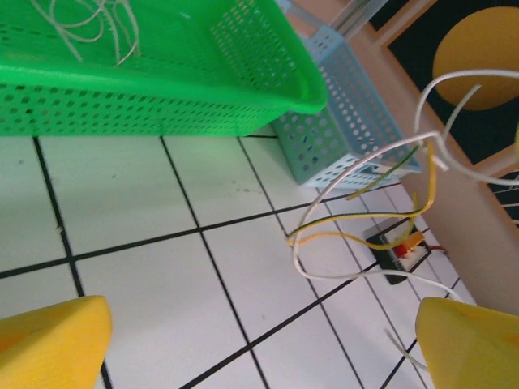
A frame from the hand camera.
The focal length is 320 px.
For a student exercise: find the displacement, in the gripper frame, from the fingertips to the green basket at x=224, y=65. Answer in a sentence.
Answer: The displacement from the fingertips to the green basket at x=224, y=65 in the end-effector frame is 0.046 m to the left, 0.041 m up and 0.368 m forward.
if the hand moves 0.6 m straight ahead, does it still fall short of the pale blue basket at x=321, y=143
Reply YES or NO.
Answer: NO
Which way to the pale blue basket at x=321, y=143 from the tool tip, left or right? Answer in a sentence.
Answer: Aligning the TCP with the pale blue basket at x=321, y=143 requires a shift to the right.
